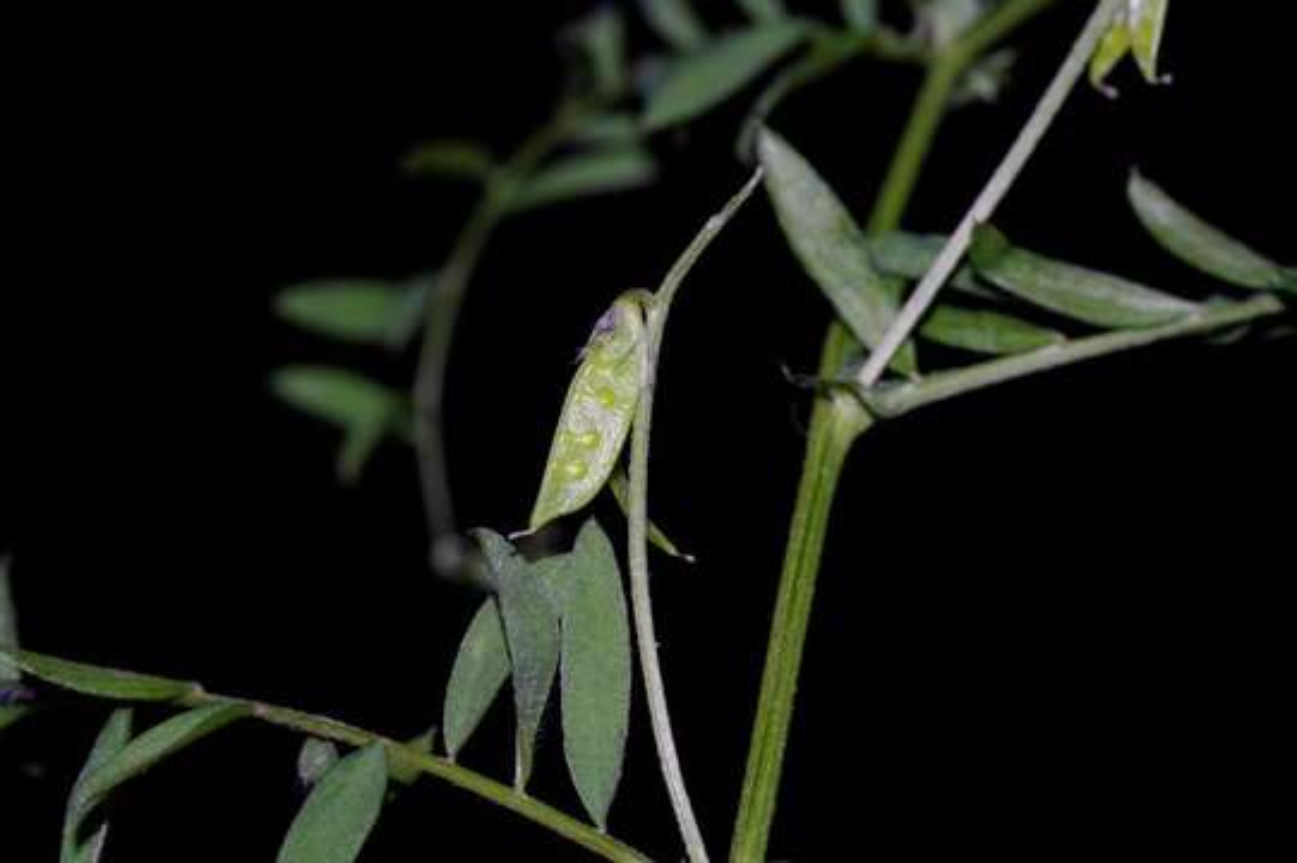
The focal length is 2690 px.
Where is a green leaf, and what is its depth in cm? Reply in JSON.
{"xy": [595, 672], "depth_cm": 16.5}
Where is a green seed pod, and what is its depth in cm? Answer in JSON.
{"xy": [595, 413], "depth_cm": 15.7}
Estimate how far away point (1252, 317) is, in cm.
19.1
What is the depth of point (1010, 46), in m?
0.240
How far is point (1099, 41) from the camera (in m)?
0.178
